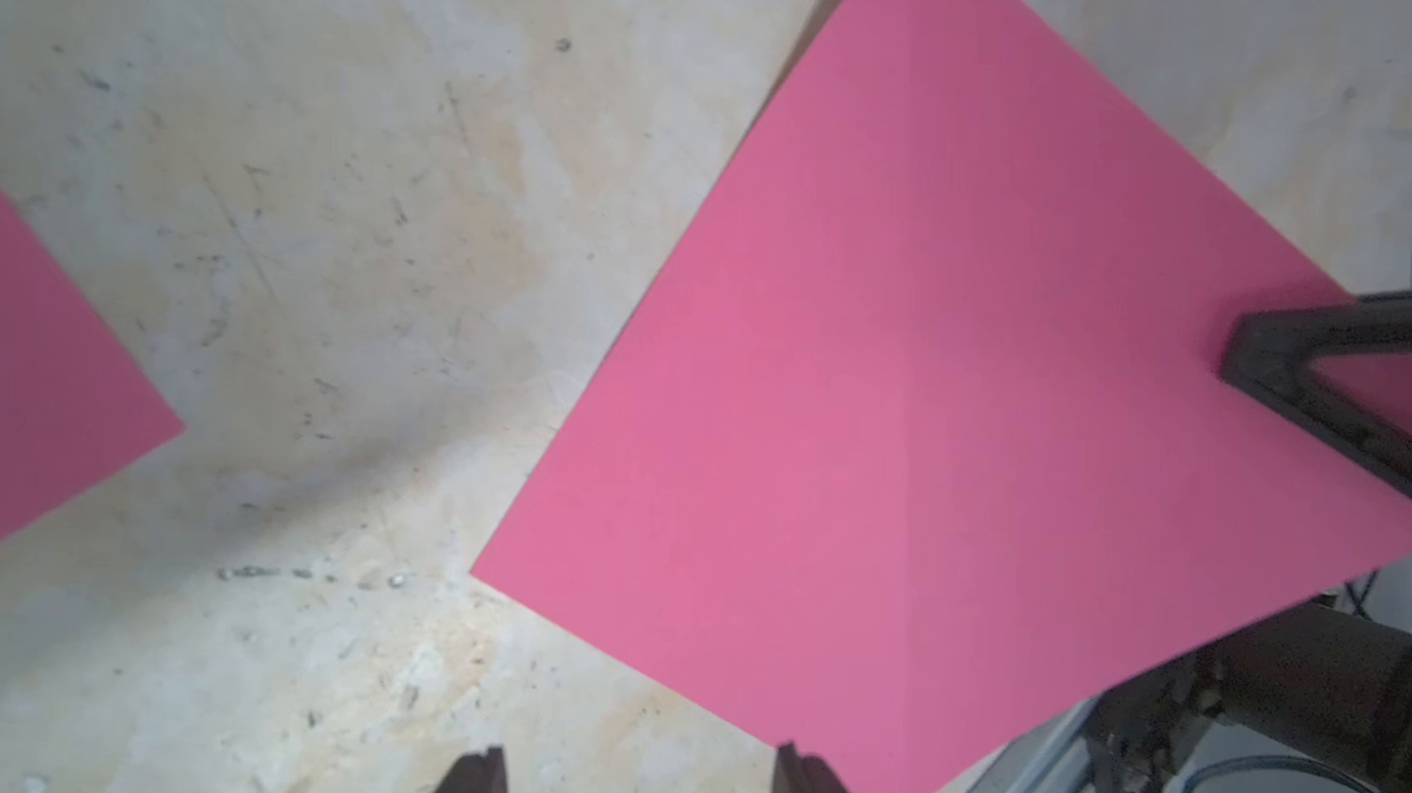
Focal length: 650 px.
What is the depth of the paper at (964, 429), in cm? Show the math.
Actual size ≈ 18.4 cm
Edge pixels: (687, 232), (1240, 626)
Size in the image = √((1240 - 687)² + (626 - 232)²) = 679 px
Distance = focal length · actual size / size in the image = 650 · 18.4 / 679 = 17.6 cm
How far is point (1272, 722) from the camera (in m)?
0.285
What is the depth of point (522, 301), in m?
0.145
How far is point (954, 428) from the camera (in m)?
0.181
